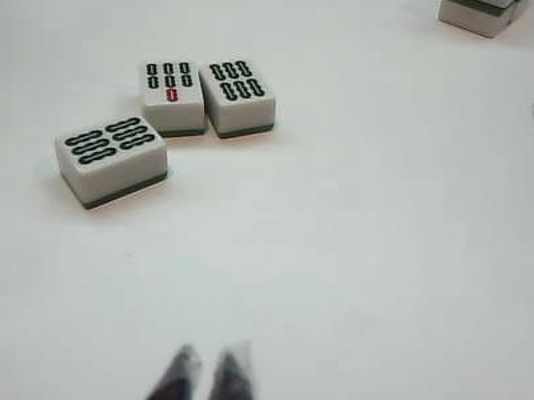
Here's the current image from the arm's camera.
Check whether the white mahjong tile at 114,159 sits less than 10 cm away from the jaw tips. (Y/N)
N.
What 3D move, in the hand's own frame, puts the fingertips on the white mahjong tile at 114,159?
6.1 cm left / 6.5 cm down / 17.4 cm forward.
